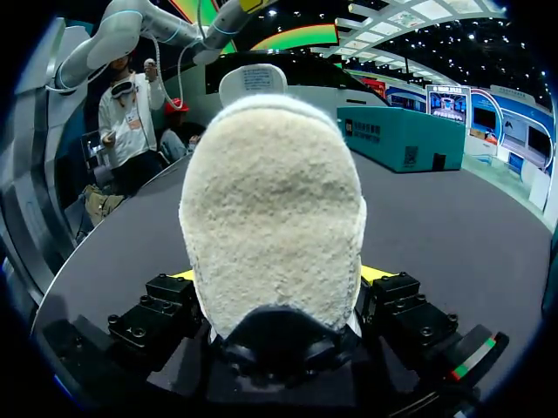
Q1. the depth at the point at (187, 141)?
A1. 1.667 meters, roughly.

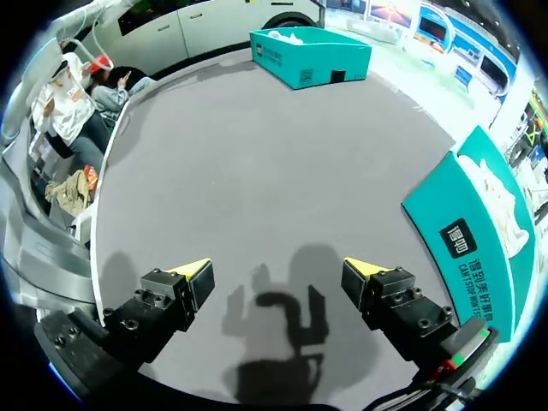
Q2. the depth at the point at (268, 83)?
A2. 0.473 meters, roughly.

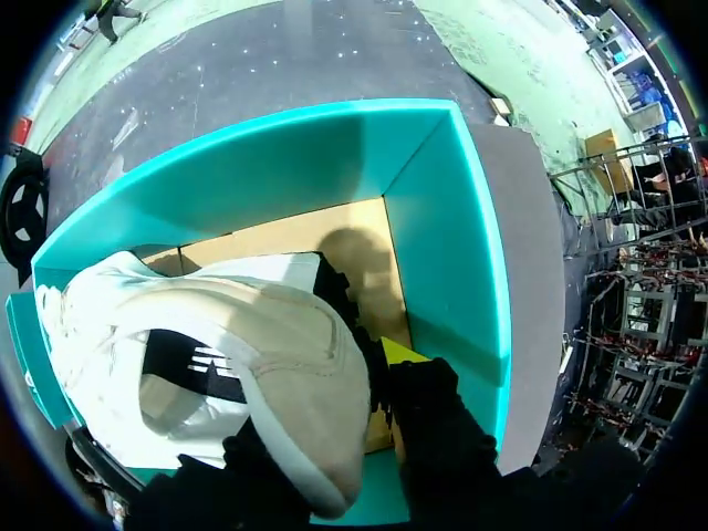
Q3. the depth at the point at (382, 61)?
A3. 1.062 meters, roughly.

